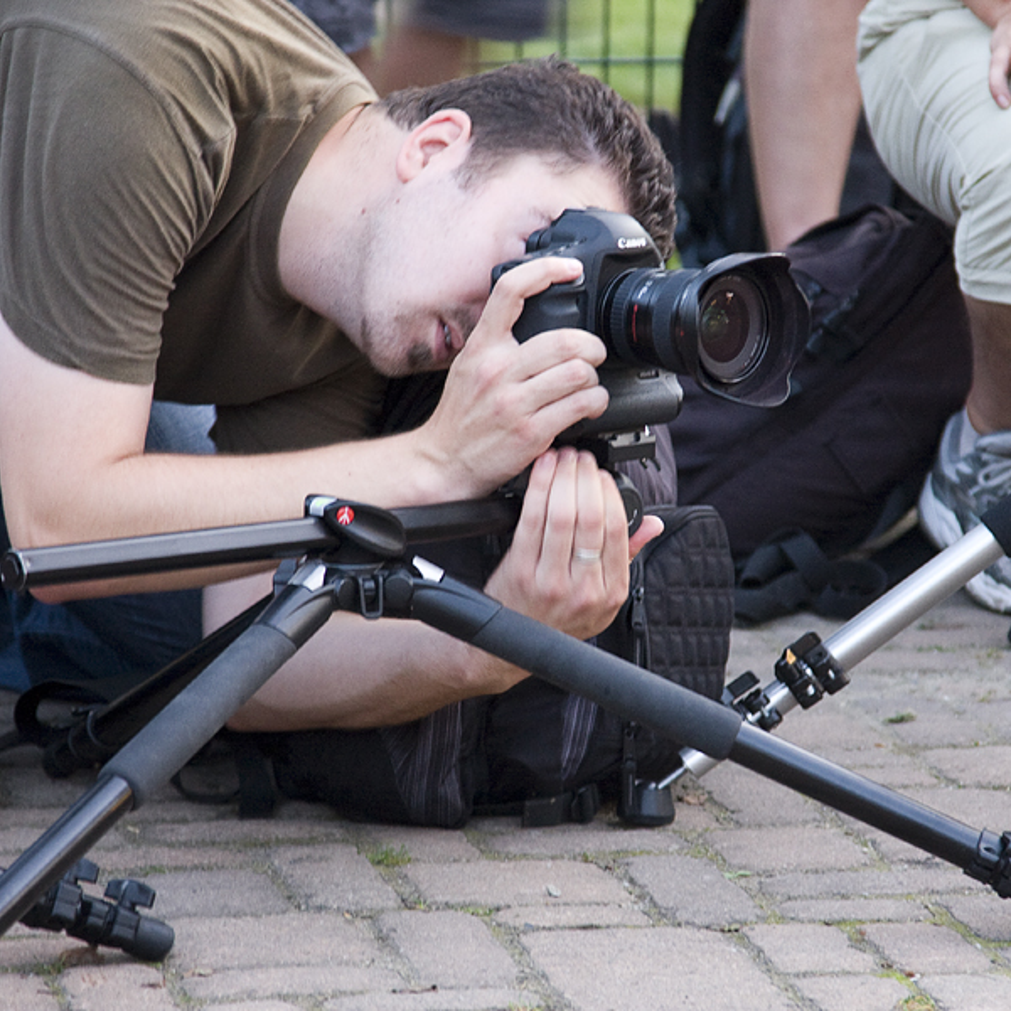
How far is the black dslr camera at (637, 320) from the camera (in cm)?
396.9
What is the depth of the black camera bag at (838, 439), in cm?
482.1
